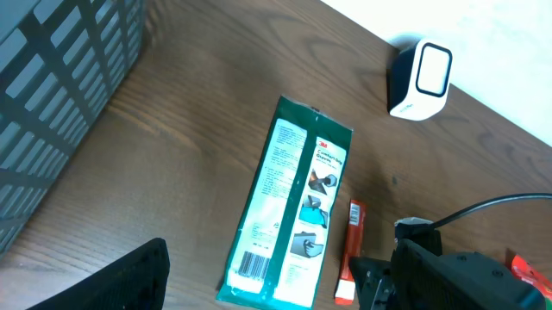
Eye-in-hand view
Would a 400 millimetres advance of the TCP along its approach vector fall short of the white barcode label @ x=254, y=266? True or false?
False.

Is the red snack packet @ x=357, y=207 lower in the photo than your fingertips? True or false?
False.

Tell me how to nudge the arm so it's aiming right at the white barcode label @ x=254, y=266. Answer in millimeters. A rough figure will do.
32 millimetres to the left, 219 millimetres down.

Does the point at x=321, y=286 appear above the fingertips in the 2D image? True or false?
False.

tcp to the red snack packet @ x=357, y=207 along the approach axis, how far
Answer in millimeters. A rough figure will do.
299 millimetres.

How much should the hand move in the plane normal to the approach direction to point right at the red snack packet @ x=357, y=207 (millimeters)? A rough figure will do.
128 millimetres to the right, 203 millimetres down.

